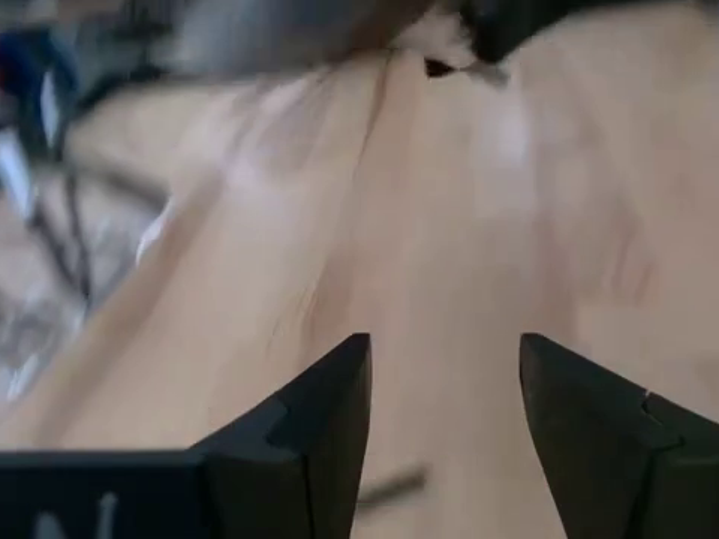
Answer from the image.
- 3D dist the spot at pixel x=370, y=294 to the spot at pixel x=316, y=470: 21.7 centimetres
- the spot at pixel x=664, y=29 to the spot at pixel x=367, y=319 dist: 43.1 centimetres
- camera-nearest of the spot at pixel x=6, y=252 and the spot at pixel x=581, y=183: The spot at pixel x=581, y=183
- the spot at pixel x=367, y=319 range from camera: 26.6 centimetres
